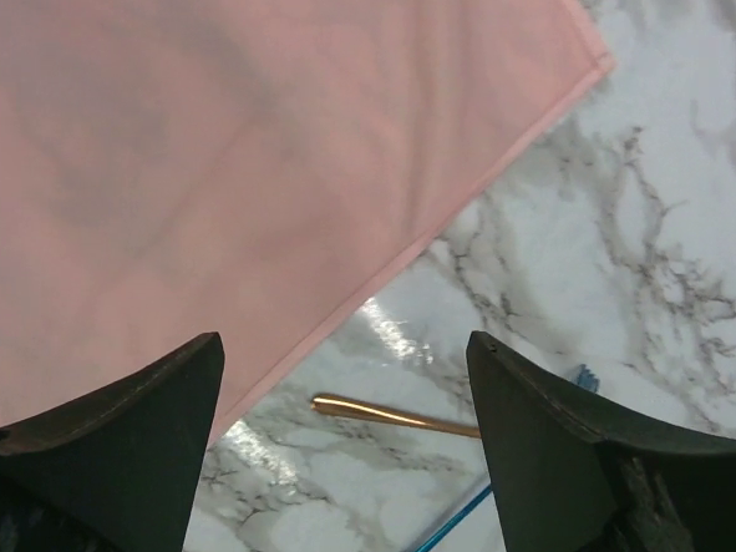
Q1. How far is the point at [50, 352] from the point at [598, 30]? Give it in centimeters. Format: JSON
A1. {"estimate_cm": 32}

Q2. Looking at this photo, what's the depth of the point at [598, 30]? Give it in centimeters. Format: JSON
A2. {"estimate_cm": 26}

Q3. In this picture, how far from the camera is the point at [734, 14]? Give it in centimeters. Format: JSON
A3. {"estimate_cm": 27}

